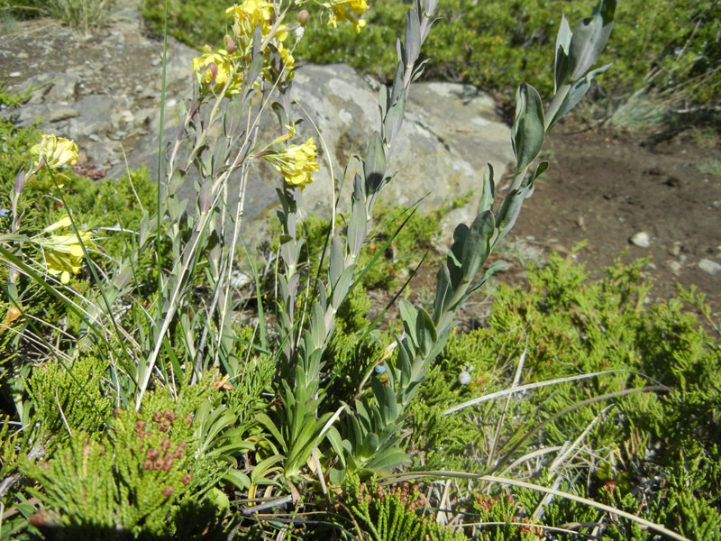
What is the distance between the camera and the dry grass blade at column 533, row 386 in meters? Leave out the unit. Answer: 0.276
Depth check: is the gray rock at column 347, row 130 in front of the point at column 319, row 322 from the camera's point of view? Answer: no
The yellow flower cluster at column 64, row 250 closer than the point at column 649, row 180? Answer: yes
What's the range from the camera to the point at column 353, row 47 in meters? Leave out the unit. Answer: 1.059
